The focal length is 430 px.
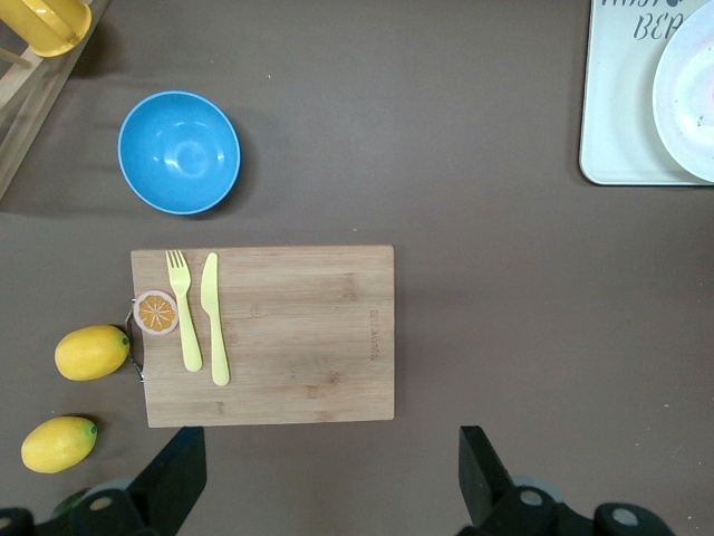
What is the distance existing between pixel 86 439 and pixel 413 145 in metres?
0.561

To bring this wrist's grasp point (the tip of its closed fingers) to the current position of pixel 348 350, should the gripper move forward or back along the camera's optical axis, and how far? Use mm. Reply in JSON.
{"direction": "forward", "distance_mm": 404}

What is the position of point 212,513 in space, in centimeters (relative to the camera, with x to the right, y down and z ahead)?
(-21.0, 34.1, 60.8)

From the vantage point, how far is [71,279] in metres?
0.552

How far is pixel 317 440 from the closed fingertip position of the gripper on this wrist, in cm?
47.0

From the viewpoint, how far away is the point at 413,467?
612 millimetres

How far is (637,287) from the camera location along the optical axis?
589 mm

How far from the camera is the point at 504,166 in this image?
55.7 centimetres

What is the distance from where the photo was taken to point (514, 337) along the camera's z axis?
1.940 feet

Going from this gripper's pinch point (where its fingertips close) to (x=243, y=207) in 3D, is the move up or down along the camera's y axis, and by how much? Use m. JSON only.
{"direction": "up", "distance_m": 0.146}

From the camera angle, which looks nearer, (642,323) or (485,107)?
(485,107)

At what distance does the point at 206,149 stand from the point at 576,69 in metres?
0.473

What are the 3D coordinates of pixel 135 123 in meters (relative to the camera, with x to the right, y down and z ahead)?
(-0.256, -0.170, 0.488)

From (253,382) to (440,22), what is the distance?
0.512m

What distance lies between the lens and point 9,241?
54.1cm

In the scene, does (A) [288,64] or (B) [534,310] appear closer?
(A) [288,64]

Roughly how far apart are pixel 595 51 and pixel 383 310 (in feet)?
1.386

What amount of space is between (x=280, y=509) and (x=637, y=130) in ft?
2.321

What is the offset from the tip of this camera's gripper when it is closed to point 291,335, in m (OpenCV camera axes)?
(-0.079, 0.019, 0.398)

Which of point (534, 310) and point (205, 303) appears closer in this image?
point (205, 303)

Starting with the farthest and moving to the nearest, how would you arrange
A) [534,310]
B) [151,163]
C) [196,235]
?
[534,310] → [196,235] → [151,163]

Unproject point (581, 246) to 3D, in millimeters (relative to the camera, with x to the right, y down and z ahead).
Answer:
(297, -36, 577)

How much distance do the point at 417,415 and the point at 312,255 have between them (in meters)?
0.267

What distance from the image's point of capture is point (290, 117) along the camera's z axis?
53.5cm

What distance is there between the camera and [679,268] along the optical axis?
58.7 cm

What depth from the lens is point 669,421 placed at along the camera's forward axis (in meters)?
0.619

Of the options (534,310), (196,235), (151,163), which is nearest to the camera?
(151,163)
